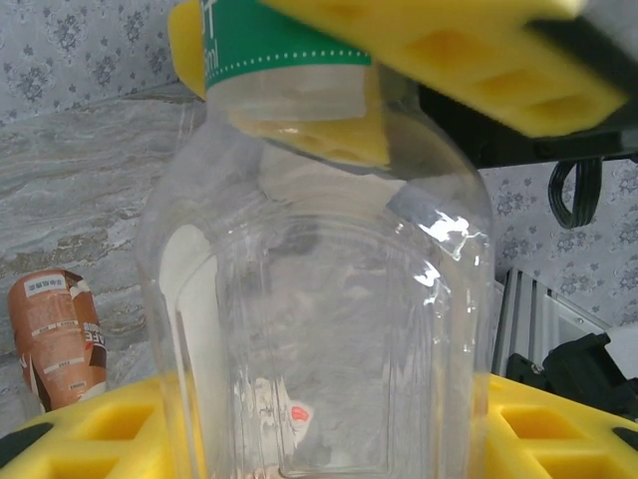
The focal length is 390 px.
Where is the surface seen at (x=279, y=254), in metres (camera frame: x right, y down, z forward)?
(-0.008, 0.003, 0.070)

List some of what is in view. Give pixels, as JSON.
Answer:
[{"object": "clear green-labelled bottle", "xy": [319, 300]}]

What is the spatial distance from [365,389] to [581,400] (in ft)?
1.313

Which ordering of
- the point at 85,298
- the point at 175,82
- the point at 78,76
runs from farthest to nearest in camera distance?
the point at 175,82 → the point at 78,76 → the point at 85,298

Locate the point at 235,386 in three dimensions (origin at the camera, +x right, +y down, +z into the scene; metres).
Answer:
(-0.015, 0.026, 0.068)

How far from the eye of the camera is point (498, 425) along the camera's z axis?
63 millimetres

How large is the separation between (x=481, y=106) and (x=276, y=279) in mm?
45

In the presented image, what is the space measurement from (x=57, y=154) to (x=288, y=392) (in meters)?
0.574

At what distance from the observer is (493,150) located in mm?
110

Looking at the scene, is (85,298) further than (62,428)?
Yes

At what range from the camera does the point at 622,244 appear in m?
0.616

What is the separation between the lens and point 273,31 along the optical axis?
79 mm

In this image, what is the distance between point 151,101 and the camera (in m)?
0.673

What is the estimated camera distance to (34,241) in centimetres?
40.7

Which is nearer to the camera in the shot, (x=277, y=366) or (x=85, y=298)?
(x=277, y=366)

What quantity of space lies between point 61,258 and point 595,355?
543 millimetres

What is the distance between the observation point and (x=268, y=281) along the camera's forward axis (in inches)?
2.73

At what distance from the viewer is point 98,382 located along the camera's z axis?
0.985 feet
